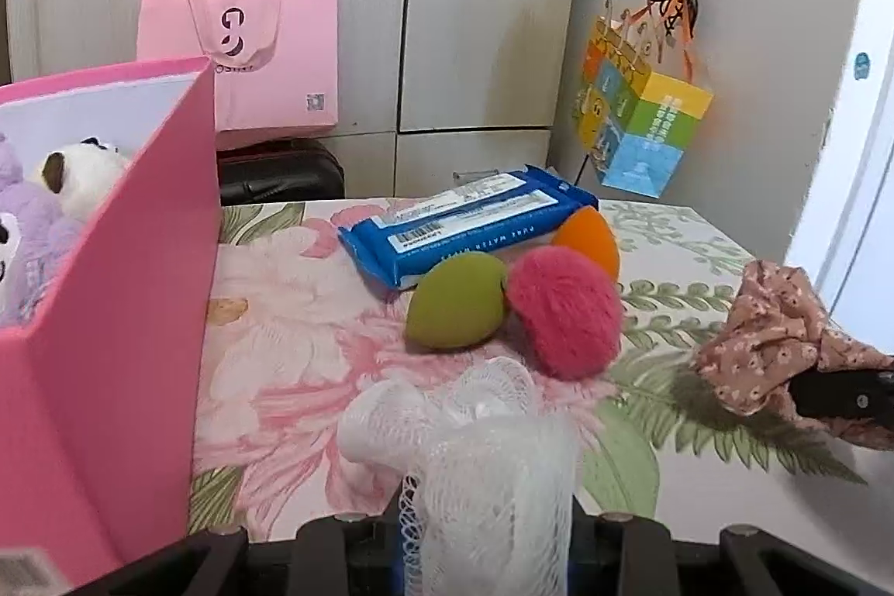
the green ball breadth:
4 cm
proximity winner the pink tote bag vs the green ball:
the green ball
